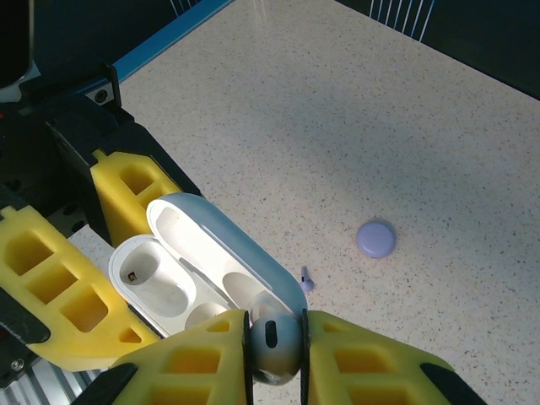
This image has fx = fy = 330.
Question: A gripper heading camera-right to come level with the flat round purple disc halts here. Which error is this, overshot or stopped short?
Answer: stopped short

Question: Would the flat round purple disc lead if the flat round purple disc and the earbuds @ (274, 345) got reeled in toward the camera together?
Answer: no

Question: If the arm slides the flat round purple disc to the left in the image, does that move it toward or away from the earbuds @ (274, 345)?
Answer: toward

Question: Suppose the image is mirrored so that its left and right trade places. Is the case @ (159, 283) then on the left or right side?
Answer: right

